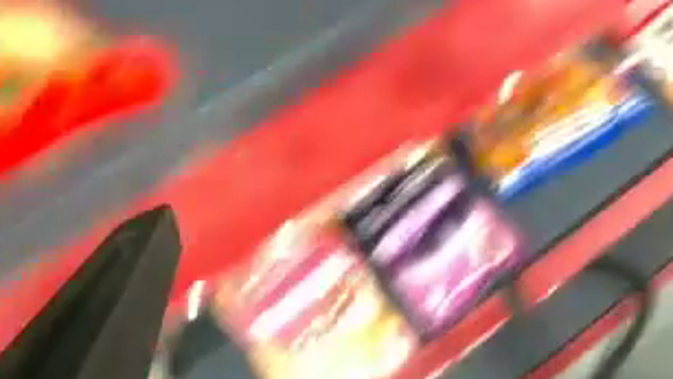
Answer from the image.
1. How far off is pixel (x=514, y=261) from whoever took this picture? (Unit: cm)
approximately 61.4 cm
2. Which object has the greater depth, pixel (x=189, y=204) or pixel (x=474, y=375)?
pixel (x=474, y=375)
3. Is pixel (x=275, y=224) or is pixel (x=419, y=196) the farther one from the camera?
pixel (x=419, y=196)
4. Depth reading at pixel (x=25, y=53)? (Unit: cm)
approximately 21.0 cm
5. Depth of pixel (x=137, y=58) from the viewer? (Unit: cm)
approximately 22.6 cm
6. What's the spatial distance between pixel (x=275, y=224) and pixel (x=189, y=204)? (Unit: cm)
approximately 3.1 cm
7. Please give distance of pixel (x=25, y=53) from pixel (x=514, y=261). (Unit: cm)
approximately 47.9 cm
